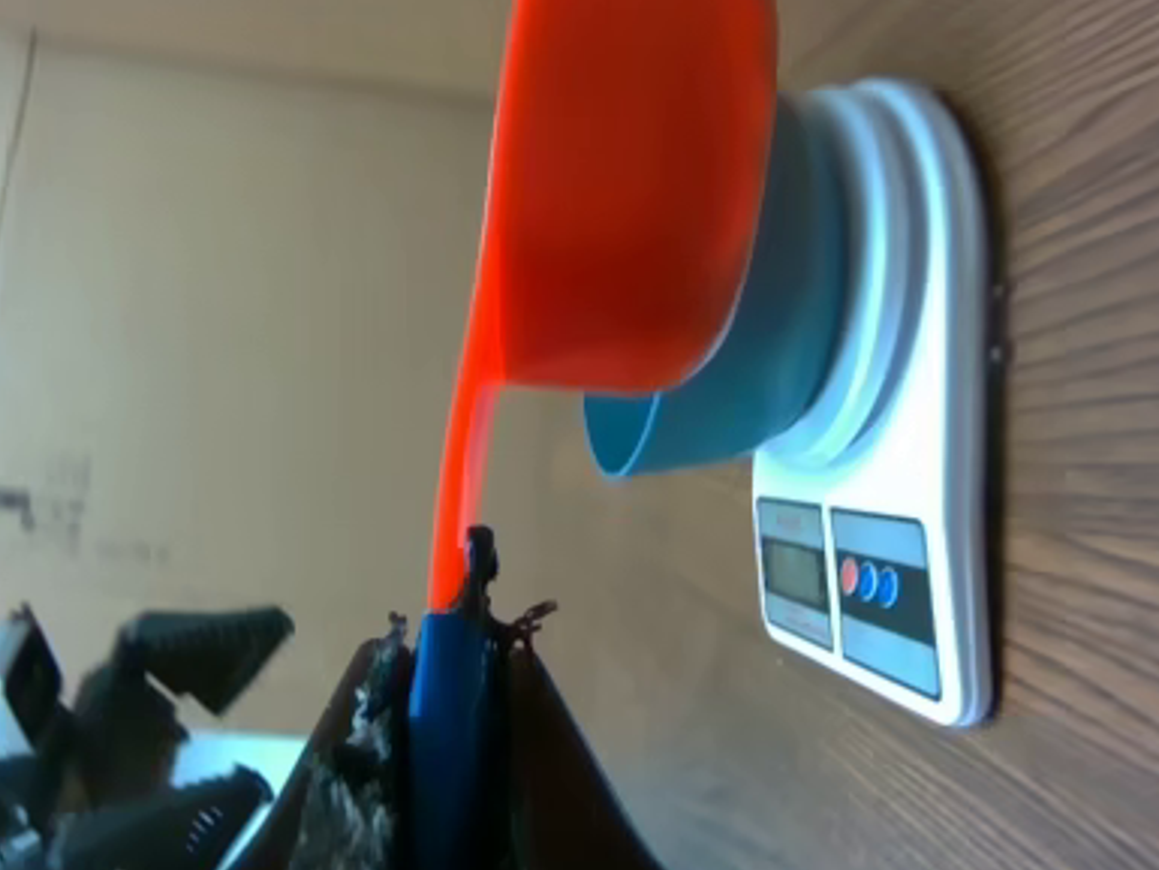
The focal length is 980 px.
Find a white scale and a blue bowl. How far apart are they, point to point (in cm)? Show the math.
White scale: at (871, 480), depth ~ 33.4 cm
Blue bowl: at (699, 422), depth ~ 32.7 cm
Gap in the image plane ~ 6.4 cm
Depth gap = 33.4 - 32.7 = 0.7 cm
Straight-line distance = sqrt(gap in the image plane**2 + depth gap**2) = sqrt(6.4**2 + 0.7**2) = 6.4 cm
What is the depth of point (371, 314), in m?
1.13
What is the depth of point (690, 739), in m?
0.57
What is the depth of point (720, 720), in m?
0.52
